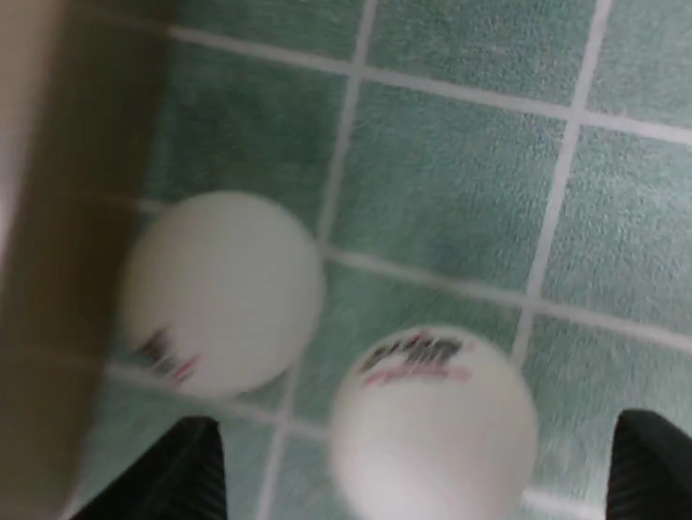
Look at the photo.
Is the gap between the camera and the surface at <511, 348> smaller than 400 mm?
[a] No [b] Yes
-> [b] Yes
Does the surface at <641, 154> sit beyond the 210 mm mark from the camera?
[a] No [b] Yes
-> [a] No
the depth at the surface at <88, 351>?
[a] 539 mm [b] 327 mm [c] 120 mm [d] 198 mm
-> [d] 198 mm
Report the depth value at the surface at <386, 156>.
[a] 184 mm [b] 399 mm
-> [a] 184 mm
